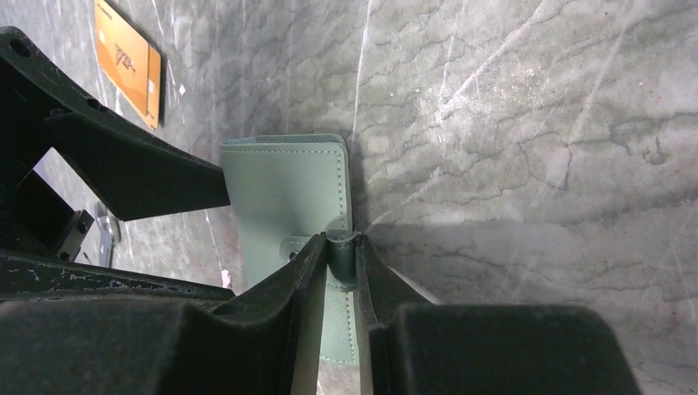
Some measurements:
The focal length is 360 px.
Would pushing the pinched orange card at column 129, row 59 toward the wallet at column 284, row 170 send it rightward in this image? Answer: Yes.
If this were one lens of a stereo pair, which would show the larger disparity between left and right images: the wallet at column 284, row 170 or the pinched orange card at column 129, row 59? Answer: The wallet.
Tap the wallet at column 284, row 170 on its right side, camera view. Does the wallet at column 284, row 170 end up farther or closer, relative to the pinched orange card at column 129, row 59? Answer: Closer.
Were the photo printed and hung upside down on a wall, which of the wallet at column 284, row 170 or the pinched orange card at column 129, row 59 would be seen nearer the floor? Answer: The pinched orange card.
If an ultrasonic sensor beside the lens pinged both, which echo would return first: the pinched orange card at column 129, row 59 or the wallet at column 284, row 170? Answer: The wallet.
